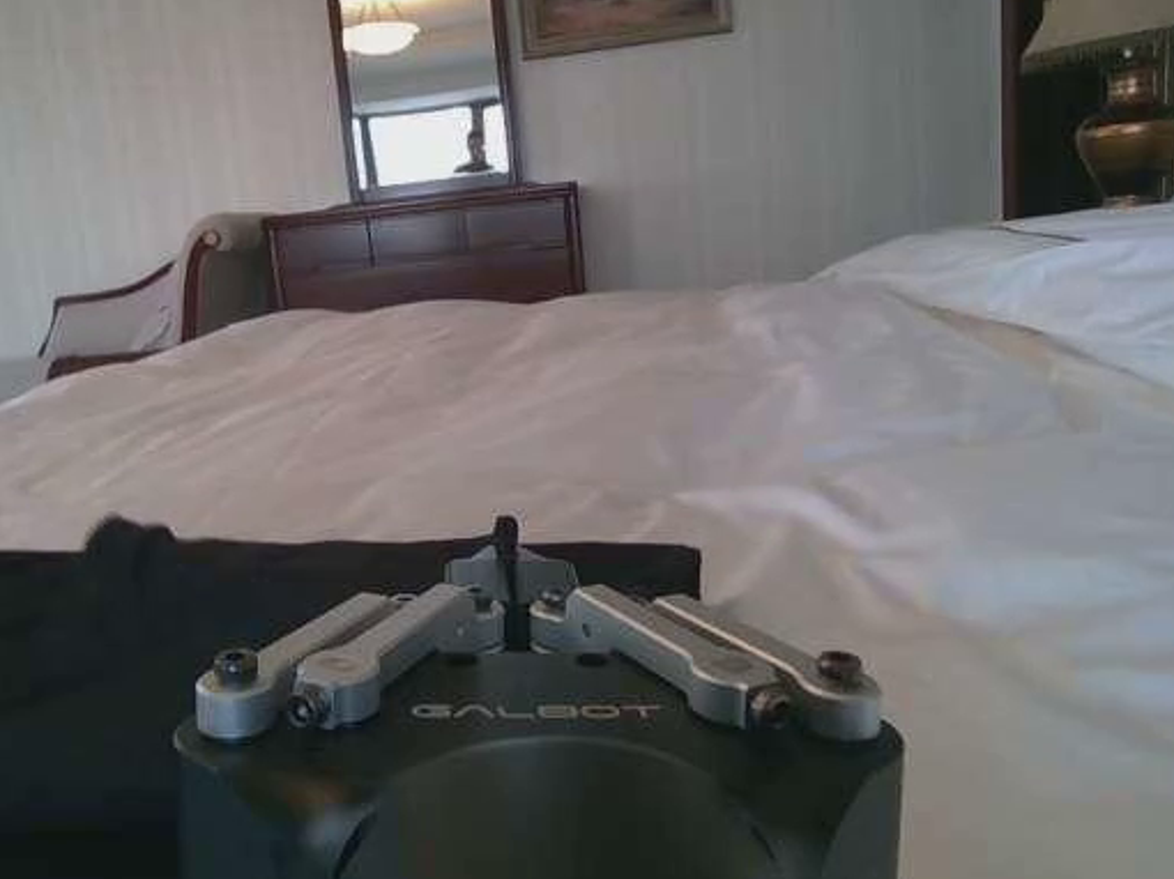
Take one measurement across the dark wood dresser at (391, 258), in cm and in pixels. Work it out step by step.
True size ≈ 114.3 cm
Edge pixels: (271, 273), (578, 237)
Apparent size = √((578 − 271)² + (273 − 237)²) = 309 px
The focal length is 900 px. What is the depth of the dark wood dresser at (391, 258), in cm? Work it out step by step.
Depth = focal length × true size / apparent size = 900 × 114.3 / 309 = 332.9 cm
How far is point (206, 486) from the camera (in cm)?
61.8
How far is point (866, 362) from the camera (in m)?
0.77
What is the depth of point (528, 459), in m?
0.61
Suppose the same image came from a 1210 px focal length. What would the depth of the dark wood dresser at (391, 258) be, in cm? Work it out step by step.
Depth = focal length × true size / apparent size = 1210 × 114.3 / 309 = 447.6 cm
